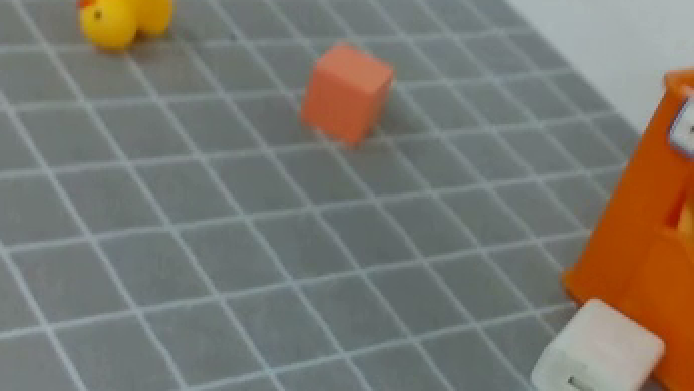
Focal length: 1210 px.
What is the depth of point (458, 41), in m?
0.770
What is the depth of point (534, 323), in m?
0.603
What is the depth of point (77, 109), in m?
0.601
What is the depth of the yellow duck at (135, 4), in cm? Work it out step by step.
Real span ≈ 4.9 cm
Opposite edges: (79, 4), (171, 4)
Span in pixels = 171 - 79 = 92 px
Distance from the camera = focal length × real span / span in pixels = 1210 × 4.9 / 92 = 64.4 cm
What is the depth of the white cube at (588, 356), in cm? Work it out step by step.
Real span ≈ 4.4 cm
Opposite edges: (558, 336), (636, 389)
Span in pixels = √((636 - 558)² + (389 - 336)²) = 94 px
Distance from the camera = focal length × real span / span in pixels = 1210 × 4.4 / 94 = 56.6 cm
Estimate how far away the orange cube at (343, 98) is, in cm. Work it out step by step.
Real span ≈ 4.9 cm
Opposite edges: (326, 134), (364, 54)
Span in pixels = √((364 - 326)² + (134 - 54)²) = 89 px
Distance from the camera = focal length × real span / span in pixels = 1210 × 4.9 / 89 = 66.6 cm
